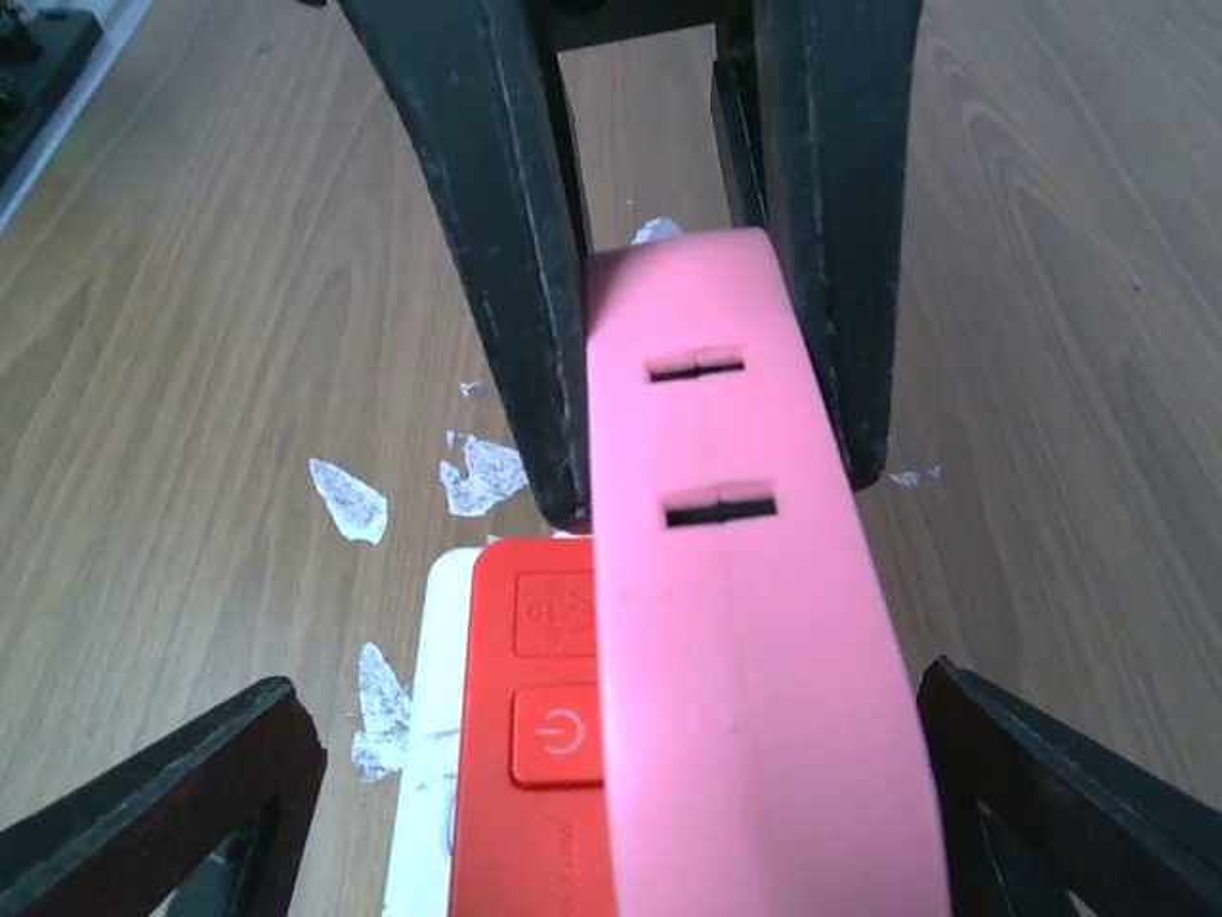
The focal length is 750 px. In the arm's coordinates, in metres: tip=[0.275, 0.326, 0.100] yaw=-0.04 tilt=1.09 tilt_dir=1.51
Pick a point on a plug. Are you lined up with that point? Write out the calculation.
Plug: at (745, 631)
Spot straight below the gripper: (617, 718)
Offset right in the picture ~ 0.005 m
Offset up in the picture ~ -0.013 m (measured in the arm's xy plane; from this camera angle, the point appears above the landing spot)
Picture right, in the arm's axes = (cos(yaw), sin(yaw)) = (cos(-0.04), sin(-0.04)) = (0.999, -0.040)
Picture up, in the arm's axes = (-sin(yaw), cos(yaw)) = (0.040, 0.999)
Move = offset right * picture right + offset up * picture up = 0.005 * (0.999, -0.040) + (-0.013) * (0.040, 0.999) = (0.004, -0.013) m
Goal = tip + move = (0.275, 0.326) + (0.004, -0.013) = (0.279, 0.313) m
Distance to move = sqrt(0.004**2 + (-0.013)**2) = 0.014 m
Lined up (within 0.02 m)? 0.014 < 0.02, so yes
